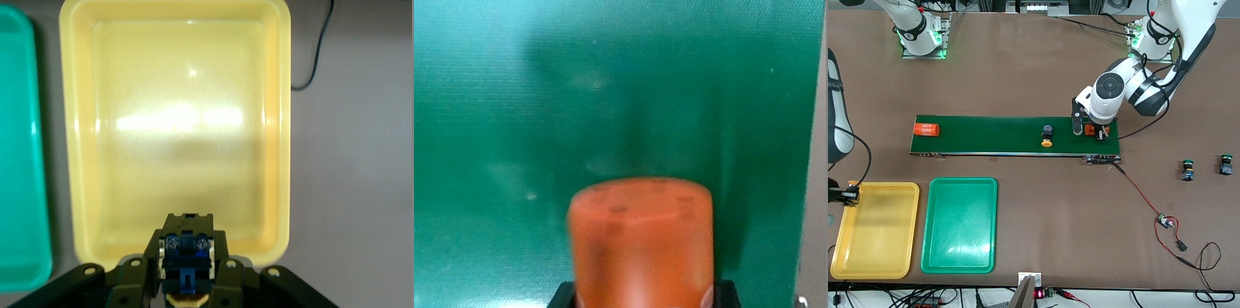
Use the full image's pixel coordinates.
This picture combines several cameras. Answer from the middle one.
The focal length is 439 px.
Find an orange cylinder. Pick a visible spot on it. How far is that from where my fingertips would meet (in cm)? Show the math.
Where the fingertips would meet: pixel (648, 304), depth ≈ 16.4 cm
Orange cylinder: pixel (642, 292), depth ≈ 12.7 cm
Ahead = object depth − fingertip depth = 12.7 − 16.4 = -3.7 cm
Right of the fingertips ≈ 0.1 cm
Down from the fingertips ≈ -1.7 cm
Straight-line distance = √(ahead² + right² + down²) = √((-3.7)² + 0.1² + (-1.7)²) = 4.1 cm
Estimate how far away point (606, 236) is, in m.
0.126
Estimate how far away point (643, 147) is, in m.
0.154
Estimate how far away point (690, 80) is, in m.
0.150
